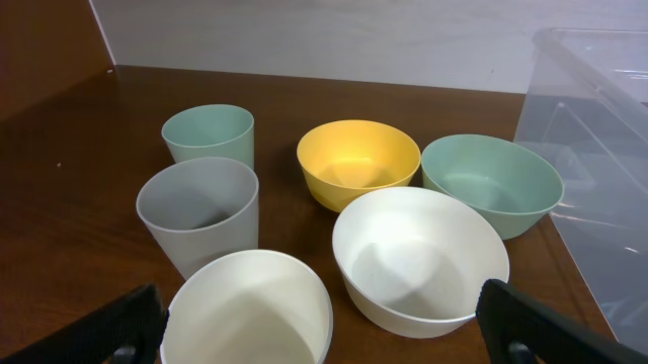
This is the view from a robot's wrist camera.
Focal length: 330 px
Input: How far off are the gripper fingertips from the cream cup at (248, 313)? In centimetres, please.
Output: 11.8
